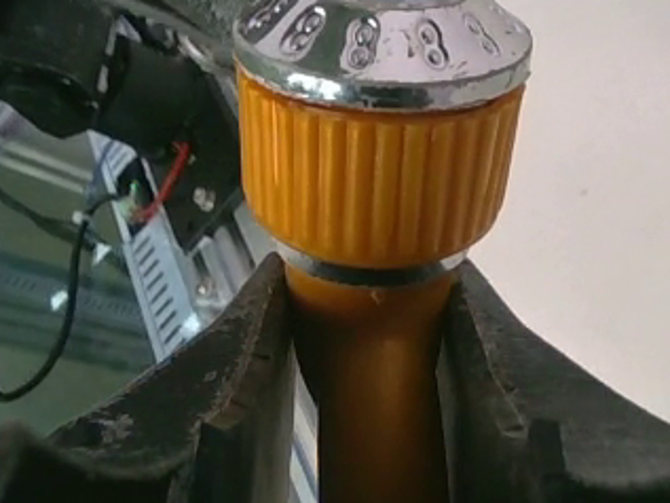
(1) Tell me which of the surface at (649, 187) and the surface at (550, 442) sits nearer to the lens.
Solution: The surface at (550, 442).
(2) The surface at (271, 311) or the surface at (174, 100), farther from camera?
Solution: The surface at (174, 100).
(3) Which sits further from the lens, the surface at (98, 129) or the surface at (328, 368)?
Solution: The surface at (98, 129).
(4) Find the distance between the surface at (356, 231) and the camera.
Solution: 0.105 m.
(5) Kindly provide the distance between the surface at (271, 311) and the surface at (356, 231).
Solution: 0.018 m.
